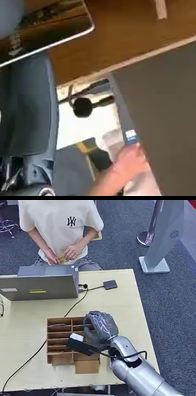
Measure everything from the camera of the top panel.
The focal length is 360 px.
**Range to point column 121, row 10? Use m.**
0.177 meters

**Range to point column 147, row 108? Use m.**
0.342 meters

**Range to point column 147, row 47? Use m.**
0.163 meters

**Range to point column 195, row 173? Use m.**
0.289 meters

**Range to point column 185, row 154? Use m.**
0.302 meters

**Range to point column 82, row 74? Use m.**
0.161 meters

